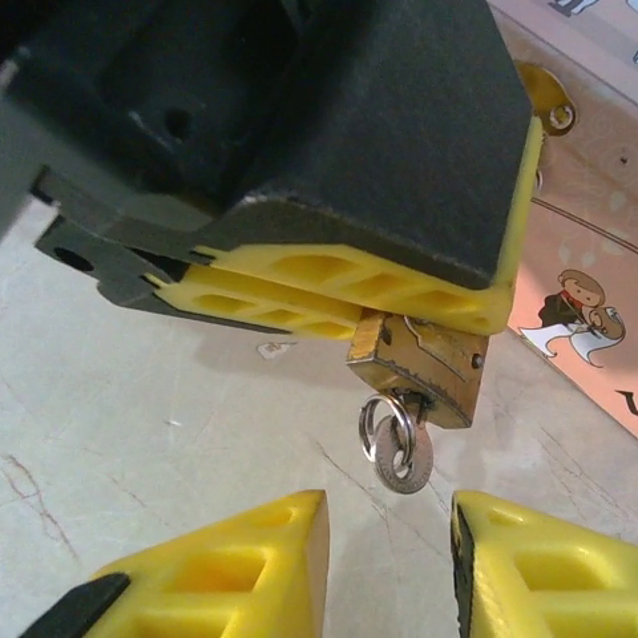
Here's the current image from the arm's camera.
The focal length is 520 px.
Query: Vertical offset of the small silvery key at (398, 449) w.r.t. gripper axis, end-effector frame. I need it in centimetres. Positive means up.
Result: +0.5
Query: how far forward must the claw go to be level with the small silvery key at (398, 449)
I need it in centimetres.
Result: 1.2
